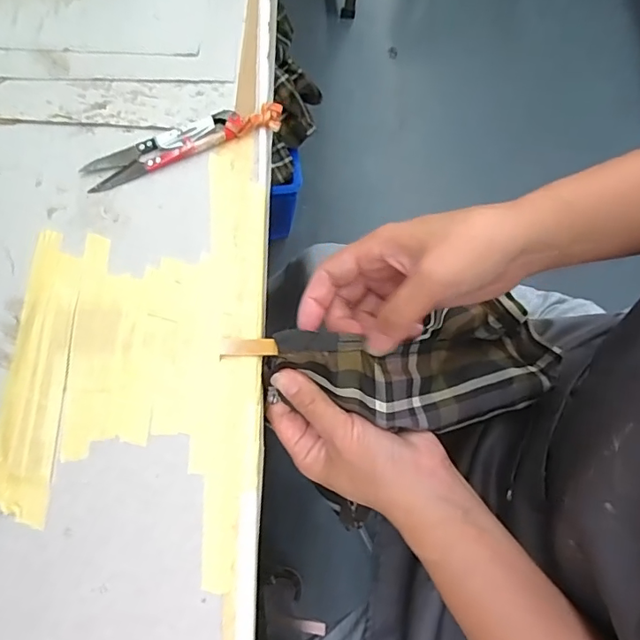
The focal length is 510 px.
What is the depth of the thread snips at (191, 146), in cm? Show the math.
Endpoints: (84, 175), (281, 105)
True size: about 13.7 cm
Apparent size = sqrt((281 - 84)^2 + (175 - 105)^2) = 209 px
Distance from the camera = focal length * true size / apparent size = 510 * 13.7 / 209 = 33.4 cm
